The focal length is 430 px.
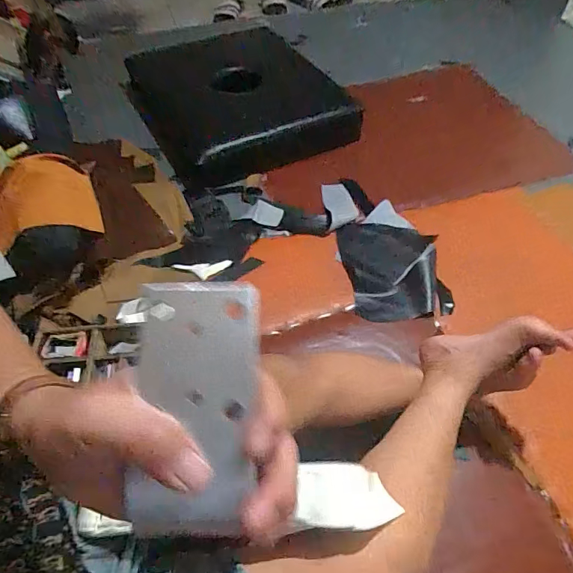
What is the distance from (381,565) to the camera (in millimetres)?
422

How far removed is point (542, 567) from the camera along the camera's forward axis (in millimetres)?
635

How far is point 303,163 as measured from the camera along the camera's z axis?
1307mm

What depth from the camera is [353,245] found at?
3.536 feet

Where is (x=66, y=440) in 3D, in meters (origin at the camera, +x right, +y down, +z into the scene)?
(-0.096, 0.068, 0.184)

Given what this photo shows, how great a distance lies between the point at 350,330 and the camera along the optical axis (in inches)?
37.04

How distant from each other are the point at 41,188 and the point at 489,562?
107.0 centimetres

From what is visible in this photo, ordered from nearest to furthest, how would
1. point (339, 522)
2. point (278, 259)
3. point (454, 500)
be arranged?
point (339, 522) → point (454, 500) → point (278, 259)

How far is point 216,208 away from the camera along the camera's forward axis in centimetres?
111.9

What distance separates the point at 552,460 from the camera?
0.754 m

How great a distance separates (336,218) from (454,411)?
2.029 ft

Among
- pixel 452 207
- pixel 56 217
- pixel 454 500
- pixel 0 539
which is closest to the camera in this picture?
pixel 0 539

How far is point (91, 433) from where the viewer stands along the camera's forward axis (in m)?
0.182

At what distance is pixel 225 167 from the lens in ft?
4.372

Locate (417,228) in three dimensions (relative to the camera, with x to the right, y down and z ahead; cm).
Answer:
(35.1, -15.4, 116.0)

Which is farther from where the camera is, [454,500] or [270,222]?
[270,222]

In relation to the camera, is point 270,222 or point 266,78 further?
point 266,78

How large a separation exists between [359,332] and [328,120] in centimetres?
67.0

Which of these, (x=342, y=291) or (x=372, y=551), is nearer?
(x=372, y=551)

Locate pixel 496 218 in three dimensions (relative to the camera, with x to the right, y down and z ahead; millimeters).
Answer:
(532, -172, 1095)

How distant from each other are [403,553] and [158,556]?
266 mm

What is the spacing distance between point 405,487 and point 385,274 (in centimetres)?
57.2

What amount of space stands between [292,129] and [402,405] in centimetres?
90.6
